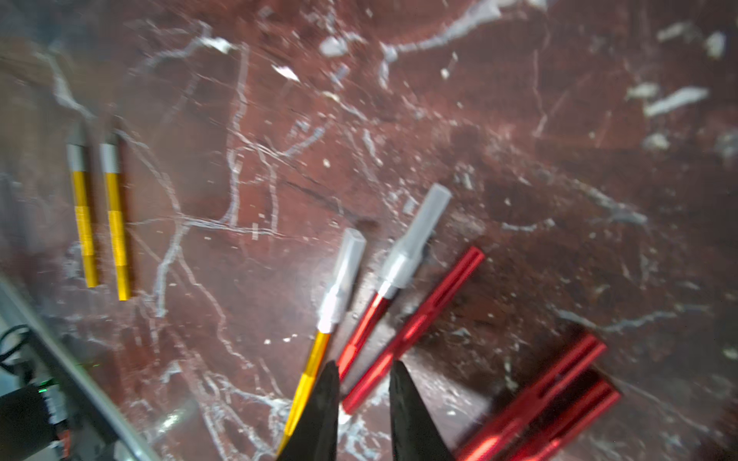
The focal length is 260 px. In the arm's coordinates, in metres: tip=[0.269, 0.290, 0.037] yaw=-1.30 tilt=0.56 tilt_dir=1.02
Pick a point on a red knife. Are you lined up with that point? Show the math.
Red knife: at (415, 327)
Where the gripper would land: (386, 340)
Offset right in the picture ≈ 0.015 m
Offset up in the picture ≈ 0.012 m
Picture right, in the arm's axes = (cos(yaw), sin(yaw)) = (cos(-1.30), sin(-1.30)) = (0.267, -0.964)
Picture up, in the arm's axes = (-sin(yaw), cos(yaw)) = (0.964, 0.267)
Move = offset right * picture right + offset up * picture up = 0.015 * (0.267, -0.964) + 0.012 * (0.964, 0.267) = (0.016, -0.011) m
Goal = tip + move = (0.269, 0.290) + (0.016, -0.011) = (0.285, 0.279) m
Distance to move = sqrt(0.016^2 + (-0.011)^2) = 0.019 m
Lined up (within 0.02 m)? 0.019 < 0.02, so yes
